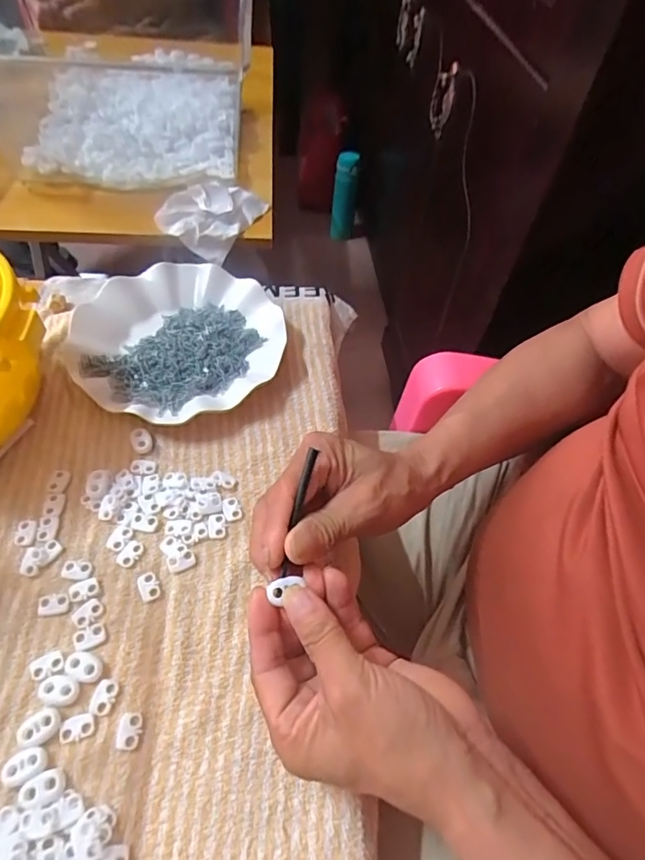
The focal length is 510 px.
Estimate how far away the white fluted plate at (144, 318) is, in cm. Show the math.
Endpoints: (62, 345), (286, 343)
Physical size ~ 20.4 cm
Size in the image = sqrt((286 - 62)**2 + (345 - 343)**2) = 224 px
Depth = focal length * physical size / size in the image = 510 * 20.4 / 224 = 46.4 cm
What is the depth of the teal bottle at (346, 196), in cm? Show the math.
Endpoints: (348, 151), (340, 240)
Physical size ~ 25.6 cm
Size in the image = sqrt((348 - 340)**2 + (240 - 151)**2) = 89 px
Depth = focal length * physical size / size in the image = 510 * 25.6 / 89 = 146.7 cm
